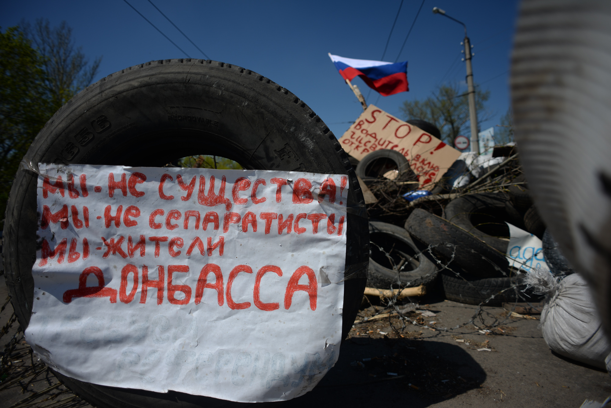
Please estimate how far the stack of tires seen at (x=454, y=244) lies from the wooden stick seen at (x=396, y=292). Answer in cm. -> 73.4 centimetres.
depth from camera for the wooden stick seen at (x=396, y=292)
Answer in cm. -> 339.4 centimetres.
